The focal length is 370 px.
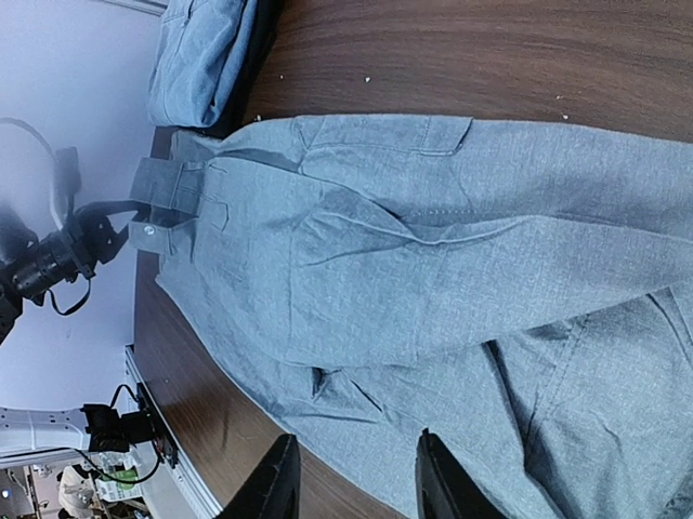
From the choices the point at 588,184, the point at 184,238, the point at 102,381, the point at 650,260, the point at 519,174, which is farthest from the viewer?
the point at 102,381

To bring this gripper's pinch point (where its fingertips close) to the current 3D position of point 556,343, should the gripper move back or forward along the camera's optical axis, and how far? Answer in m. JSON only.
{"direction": "forward", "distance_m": 0.052}

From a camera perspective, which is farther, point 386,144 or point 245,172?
point 245,172

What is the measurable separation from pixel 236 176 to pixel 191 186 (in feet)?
0.322

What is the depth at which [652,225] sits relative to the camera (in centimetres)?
11.8

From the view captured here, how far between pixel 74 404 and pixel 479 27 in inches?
39.13

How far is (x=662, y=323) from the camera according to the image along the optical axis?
113 millimetres

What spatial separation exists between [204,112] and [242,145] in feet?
0.170

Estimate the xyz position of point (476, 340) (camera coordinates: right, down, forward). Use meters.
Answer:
(0.060, 0.039, 0.165)

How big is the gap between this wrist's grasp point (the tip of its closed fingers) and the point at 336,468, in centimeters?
19.7

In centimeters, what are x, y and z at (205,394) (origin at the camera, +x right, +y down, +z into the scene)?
(-19.2, 17.9, 43.1)

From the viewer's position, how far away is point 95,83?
1.631 feet

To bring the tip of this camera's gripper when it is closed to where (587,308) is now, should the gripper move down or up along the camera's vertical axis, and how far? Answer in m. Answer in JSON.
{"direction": "up", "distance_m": 0.033}

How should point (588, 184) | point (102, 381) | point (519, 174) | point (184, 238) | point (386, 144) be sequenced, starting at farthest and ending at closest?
point (102, 381)
point (184, 238)
point (386, 144)
point (519, 174)
point (588, 184)

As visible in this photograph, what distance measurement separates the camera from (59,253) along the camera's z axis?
0.327m

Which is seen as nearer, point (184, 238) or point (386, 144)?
point (386, 144)

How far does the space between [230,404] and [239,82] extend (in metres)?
0.353

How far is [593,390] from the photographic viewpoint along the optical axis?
0.130 m

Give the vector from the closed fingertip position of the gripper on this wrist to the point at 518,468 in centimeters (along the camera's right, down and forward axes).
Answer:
(7.6, 4.4, 4.7)

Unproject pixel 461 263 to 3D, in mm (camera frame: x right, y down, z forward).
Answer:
(53, 3, 172)

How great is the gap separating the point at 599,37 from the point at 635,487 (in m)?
0.226

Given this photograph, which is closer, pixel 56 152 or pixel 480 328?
pixel 480 328

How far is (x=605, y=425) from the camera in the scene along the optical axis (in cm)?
12.7

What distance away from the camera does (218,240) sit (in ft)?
1.188

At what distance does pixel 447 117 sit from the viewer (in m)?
0.196

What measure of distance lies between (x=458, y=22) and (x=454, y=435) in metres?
0.255

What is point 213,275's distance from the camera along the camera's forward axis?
1.183 feet
